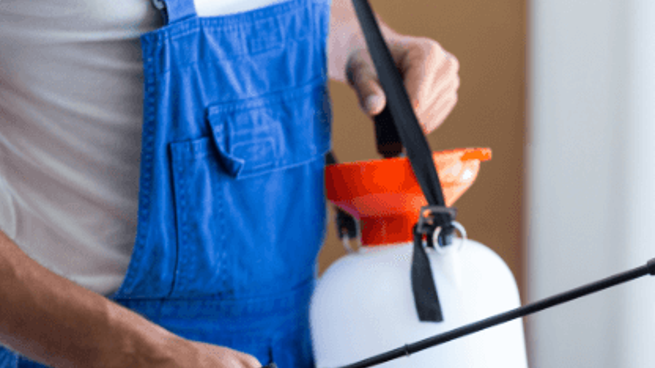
how wide would u say the overall chest pocket at 252,194 is
Answer in meters. It measures about 0.17 meters.
Using depth, how far is the overall chest pocket at 252,194 from the orange sprayer lid at 397,191, in meters? Straight line: 0.15 meters.
Guess how far the orange sprayer lid at 397,191 is from the lens. Answer in meters. About 1.74 meters.
How far into the scene is the overall chest pocket at 252,194, counting from the camera, in meters? Approximately 1.76 meters.
